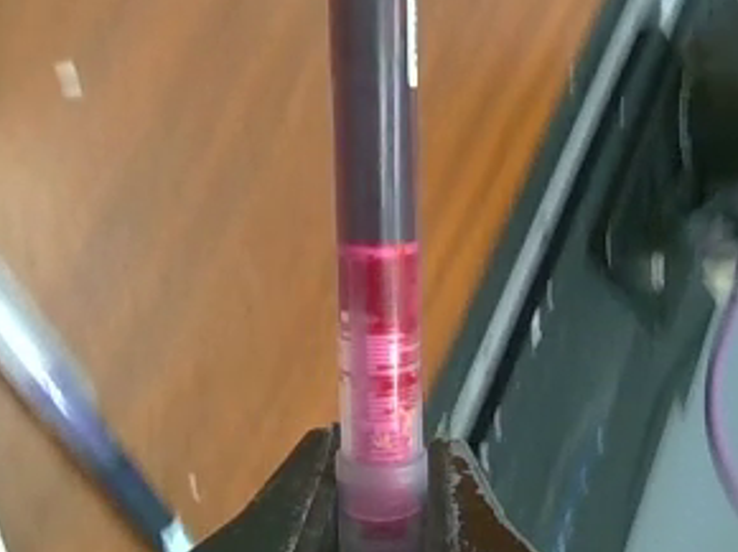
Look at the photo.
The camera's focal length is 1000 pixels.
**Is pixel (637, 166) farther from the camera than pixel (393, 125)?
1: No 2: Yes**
2

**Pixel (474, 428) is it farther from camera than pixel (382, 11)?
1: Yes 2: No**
1

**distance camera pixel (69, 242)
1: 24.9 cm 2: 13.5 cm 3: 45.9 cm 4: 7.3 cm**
1

